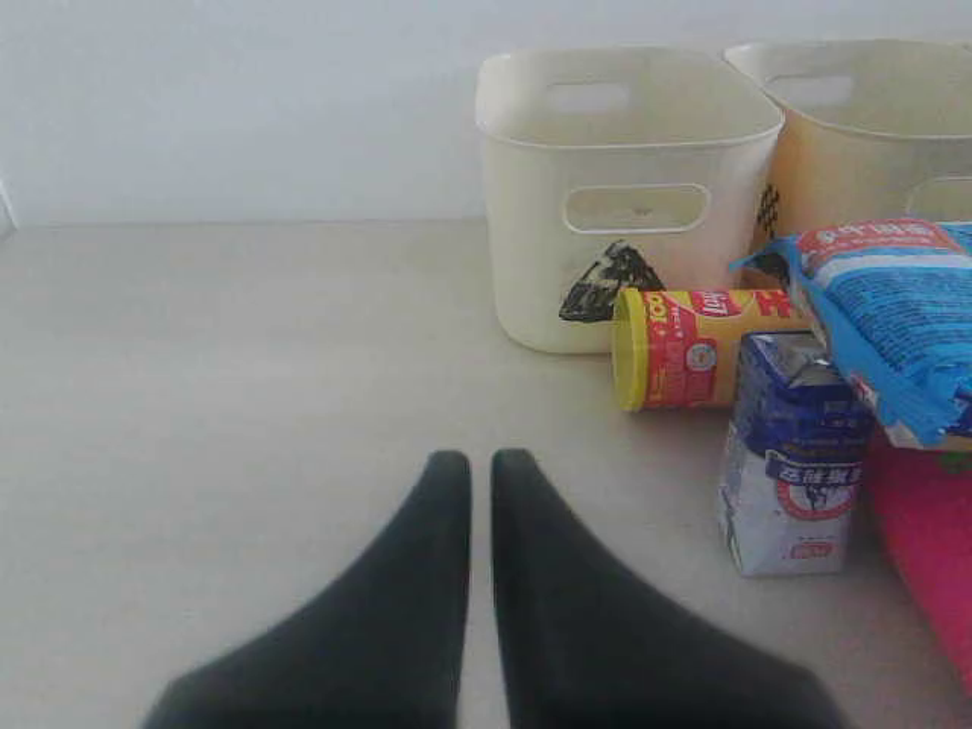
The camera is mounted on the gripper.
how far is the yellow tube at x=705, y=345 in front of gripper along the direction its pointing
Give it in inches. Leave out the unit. 10.7
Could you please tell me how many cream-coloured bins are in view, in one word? Two
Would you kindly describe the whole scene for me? A dark two-fingered gripper reaches over a pale, mostly empty surface. On the right are a red and yellow canister lying on its side, a blue and white carton, a blue packet and something bright pink. Cream-coloured plastic bins stand behind them against a pale wall.
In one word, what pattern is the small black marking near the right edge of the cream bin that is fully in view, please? Checkered
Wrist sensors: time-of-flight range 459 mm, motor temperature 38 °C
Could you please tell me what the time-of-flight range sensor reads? 459 mm
